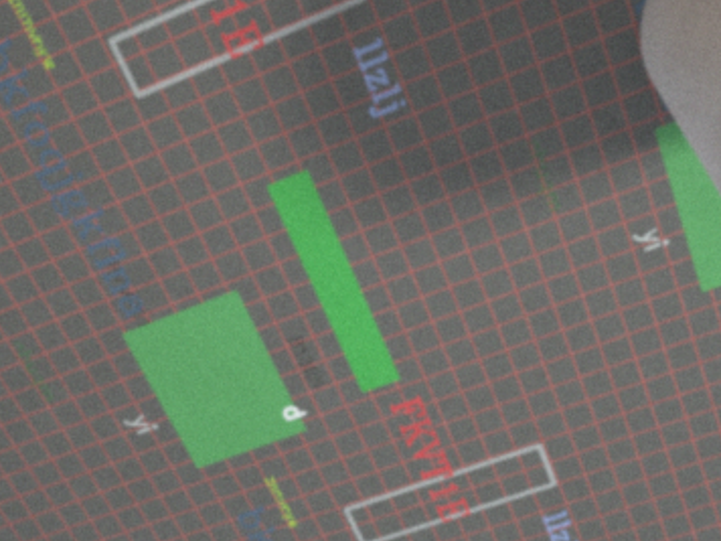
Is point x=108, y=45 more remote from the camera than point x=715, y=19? yes
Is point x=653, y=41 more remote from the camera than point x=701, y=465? no
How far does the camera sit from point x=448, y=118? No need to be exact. 28 centimeters
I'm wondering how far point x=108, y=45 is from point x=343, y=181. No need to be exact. 7 centimeters
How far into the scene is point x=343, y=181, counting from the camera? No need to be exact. 29 centimeters
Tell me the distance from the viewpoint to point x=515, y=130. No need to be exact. 28 centimeters
